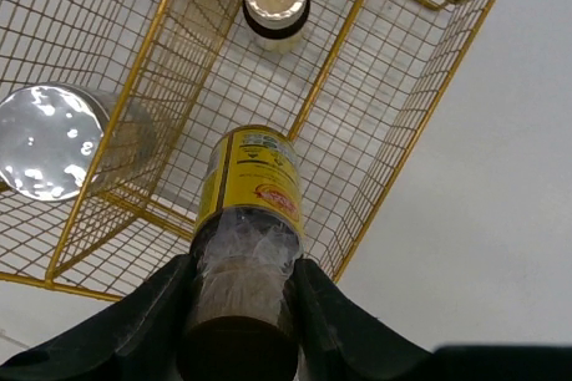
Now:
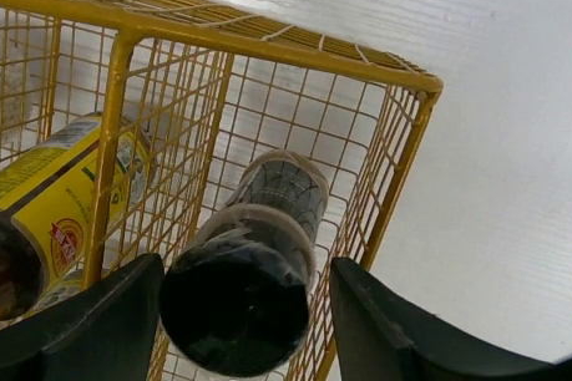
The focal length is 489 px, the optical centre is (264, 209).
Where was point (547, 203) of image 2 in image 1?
[520, 125]
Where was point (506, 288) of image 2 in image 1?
[488, 182]
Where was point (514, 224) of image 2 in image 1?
[498, 136]
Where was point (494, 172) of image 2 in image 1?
[492, 99]
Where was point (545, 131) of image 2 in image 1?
[524, 78]
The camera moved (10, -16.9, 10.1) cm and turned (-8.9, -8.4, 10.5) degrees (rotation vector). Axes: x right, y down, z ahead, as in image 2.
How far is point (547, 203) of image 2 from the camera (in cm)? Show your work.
Match in image 1: (520, 125)
Lens distortion: small
With the camera's turn undone = (520, 125) rotated by (8.9, 8.4, -10.5) degrees = (605, -28)
Disparity in y = -28 - 203 = -231 px
Pixels from centre = -28 - 209 = -237 px
Depth = (focal length * move down - pixels from centre * move ahead) / disparity = (489 * (-16.9) - (-237) * 10.1) / (-231) = (-8264.1 - (-2393.7)) / (-231) = -5870.4 / (-231) = 25.4 cm
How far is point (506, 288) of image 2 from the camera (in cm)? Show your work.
Match in image 1: (488, 182)
Lens distortion: small
With the camera's turn undone = (488, 182) rotated by (8.9, 8.4, -10.5) degrees = (572, 47)
Disparity in y = 47 - 288 = -241 px
Pixels from centre = 47 - 209 = -162 px
Depth = (focal length * move down - pixels from centre * move ahead) / disparity = (489 * (-16.9) - (-162) * 10.1) / (-241) = (-8264.1 - (-1636.2)) / (-241) = -6627.9 / (-241) = 27.5 cm
